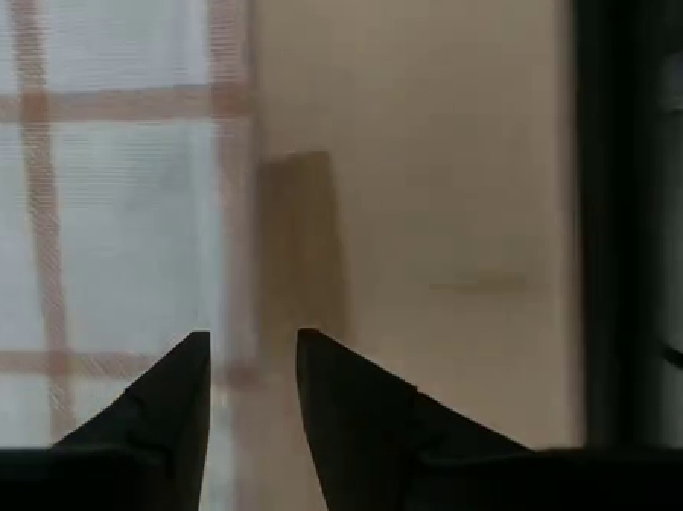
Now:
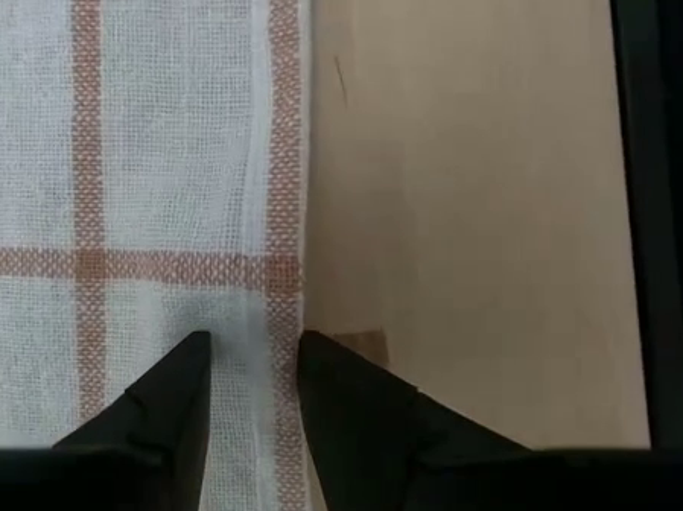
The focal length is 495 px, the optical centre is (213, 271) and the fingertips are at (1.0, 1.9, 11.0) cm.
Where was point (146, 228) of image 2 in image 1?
[89, 68]
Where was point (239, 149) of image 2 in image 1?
out of view
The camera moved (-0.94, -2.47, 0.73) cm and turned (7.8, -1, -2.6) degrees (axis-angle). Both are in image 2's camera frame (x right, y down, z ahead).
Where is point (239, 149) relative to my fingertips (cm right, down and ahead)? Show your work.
Match in image 1: out of view, so can't triangulate
Depth ≈ 11.2 cm
Right of the camera = (x - centre x) × depth / focal length = (239 - 213) × 11.2 / 495 = 0.6 cm
Down from the camera = (y - centre y) × depth / focal length = (149 - 271) × 11.2 / 495 = -2.8 cm
Offset = (right, down, depth) - fingertips = (0.6, -2.8, 11.2) - (1.0, 1.9, 11.0) = (-0.4, -4.7, 0.2) cm
If I closed now, would that point be between the fingertips? no
